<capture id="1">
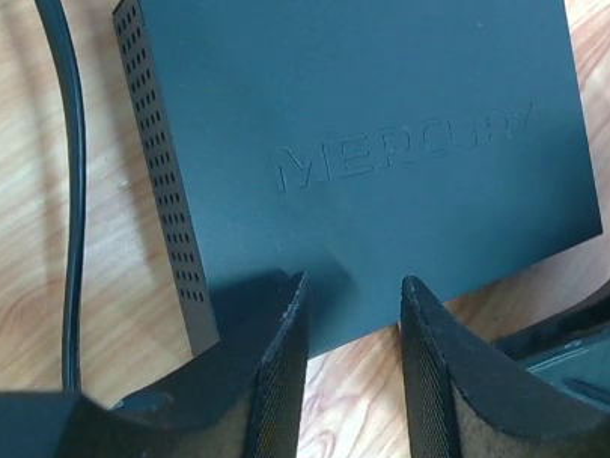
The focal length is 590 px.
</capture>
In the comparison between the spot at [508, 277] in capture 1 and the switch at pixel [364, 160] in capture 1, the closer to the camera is the switch at pixel [364, 160] in capture 1.
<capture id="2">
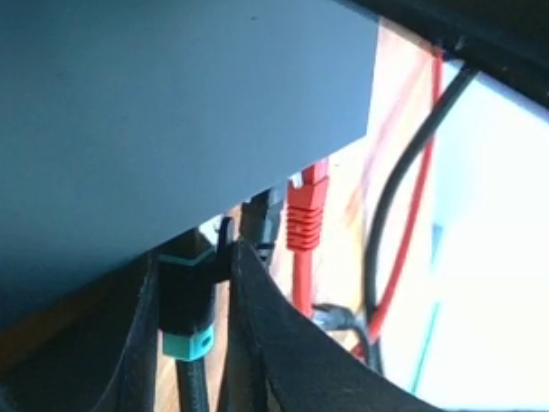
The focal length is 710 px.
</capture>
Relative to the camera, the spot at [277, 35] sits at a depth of 13.4 cm.
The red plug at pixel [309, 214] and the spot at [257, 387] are 13.5 cm apart.
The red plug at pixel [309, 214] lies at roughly 21.2 cm from the camera.
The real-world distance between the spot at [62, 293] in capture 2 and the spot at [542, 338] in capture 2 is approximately 71.1 cm.
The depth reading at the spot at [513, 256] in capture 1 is 19.3 cm.
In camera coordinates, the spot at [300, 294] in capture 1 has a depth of 12.8 cm.
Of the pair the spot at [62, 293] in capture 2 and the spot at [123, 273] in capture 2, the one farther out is the spot at [123, 273] in capture 2.
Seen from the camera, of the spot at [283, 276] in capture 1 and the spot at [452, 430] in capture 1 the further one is the spot at [283, 276] in capture 1.
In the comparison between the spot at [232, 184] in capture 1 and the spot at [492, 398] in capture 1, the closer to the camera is the spot at [492, 398] in capture 1.
